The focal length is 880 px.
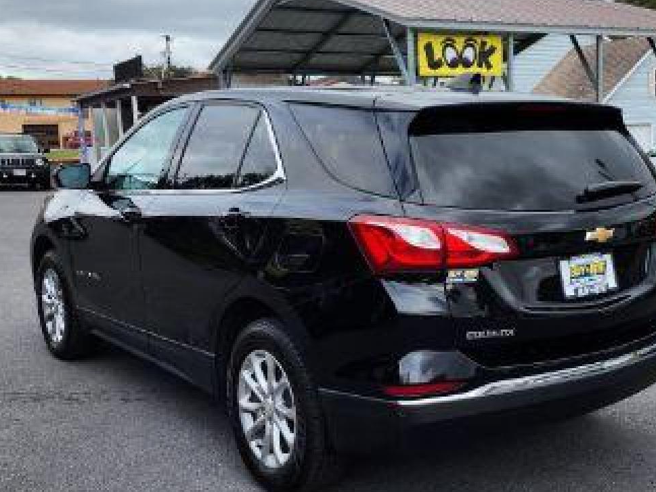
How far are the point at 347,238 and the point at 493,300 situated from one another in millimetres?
567

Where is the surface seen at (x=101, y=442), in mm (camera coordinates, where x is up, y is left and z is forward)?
(-951, 1079, 4399)

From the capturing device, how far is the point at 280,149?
3.73 meters

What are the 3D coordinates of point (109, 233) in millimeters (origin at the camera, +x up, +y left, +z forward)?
(68, 1182, 5009)

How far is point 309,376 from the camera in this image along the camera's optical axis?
3324 mm

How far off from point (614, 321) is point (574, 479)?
75 centimetres

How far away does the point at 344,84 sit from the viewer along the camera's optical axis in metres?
4.12

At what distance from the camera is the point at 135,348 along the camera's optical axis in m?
4.90

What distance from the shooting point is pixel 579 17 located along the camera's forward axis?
17.5 meters

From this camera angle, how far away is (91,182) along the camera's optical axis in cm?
540

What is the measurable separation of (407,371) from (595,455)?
4.46 feet

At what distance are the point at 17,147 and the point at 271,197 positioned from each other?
2343 centimetres

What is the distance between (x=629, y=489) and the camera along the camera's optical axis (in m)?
3.48

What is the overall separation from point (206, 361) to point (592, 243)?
1843 millimetres

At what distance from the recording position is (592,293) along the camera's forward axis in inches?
130

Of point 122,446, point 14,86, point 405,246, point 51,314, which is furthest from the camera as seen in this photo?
point 14,86

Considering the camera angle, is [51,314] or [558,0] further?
[558,0]

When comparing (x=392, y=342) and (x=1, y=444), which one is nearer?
(x=392, y=342)

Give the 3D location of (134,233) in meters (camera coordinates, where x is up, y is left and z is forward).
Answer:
(0.06, 0.98, 4.69)

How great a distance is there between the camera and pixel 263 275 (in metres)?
3.57

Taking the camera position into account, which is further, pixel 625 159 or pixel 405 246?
pixel 625 159

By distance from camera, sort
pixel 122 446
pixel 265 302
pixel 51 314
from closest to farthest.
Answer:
1. pixel 265 302
2. pixel 122 446
3. pixel 51 314

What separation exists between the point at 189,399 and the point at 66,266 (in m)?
1.29
